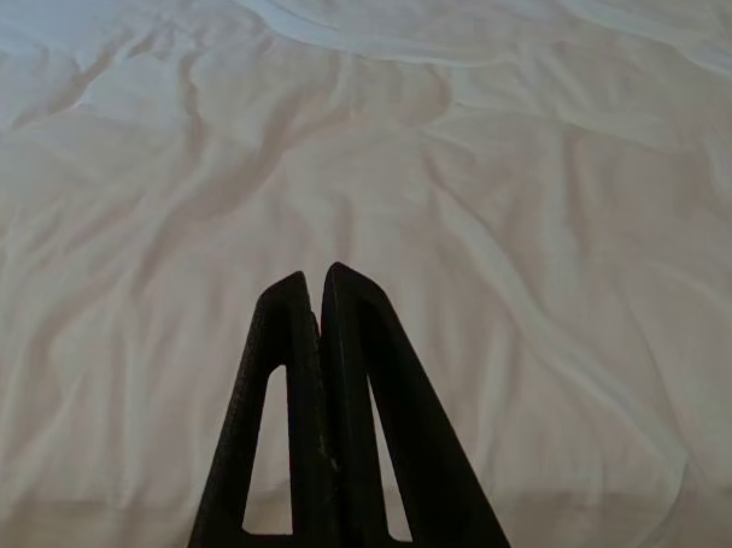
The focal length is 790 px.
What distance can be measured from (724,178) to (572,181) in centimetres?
10.0

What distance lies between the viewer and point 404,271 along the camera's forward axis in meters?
0.451

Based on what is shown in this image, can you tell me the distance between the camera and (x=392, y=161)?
546mm

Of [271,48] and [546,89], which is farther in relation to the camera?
[271,48]

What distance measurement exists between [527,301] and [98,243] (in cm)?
24.9

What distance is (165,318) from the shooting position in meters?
0.408

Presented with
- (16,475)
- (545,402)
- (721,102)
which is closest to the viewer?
(16,475)

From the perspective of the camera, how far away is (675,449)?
39.4 cm

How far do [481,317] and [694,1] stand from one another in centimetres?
51.4

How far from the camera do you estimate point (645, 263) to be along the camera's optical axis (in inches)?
18.73

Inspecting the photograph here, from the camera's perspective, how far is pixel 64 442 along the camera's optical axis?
1.200 ft

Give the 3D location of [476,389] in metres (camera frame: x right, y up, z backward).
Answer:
(0.054, -0.058, -0.403)

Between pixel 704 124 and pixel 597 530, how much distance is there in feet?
1.133

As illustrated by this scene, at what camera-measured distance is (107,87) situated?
62.0cm

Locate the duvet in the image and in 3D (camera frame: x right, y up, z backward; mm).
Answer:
(77, 248), at (-172, 16, -447)

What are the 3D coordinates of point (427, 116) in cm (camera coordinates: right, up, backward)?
(4.2, 11.7, -60.3)

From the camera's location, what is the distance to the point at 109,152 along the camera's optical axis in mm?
536

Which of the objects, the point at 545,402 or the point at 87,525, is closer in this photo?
the point at 87,525
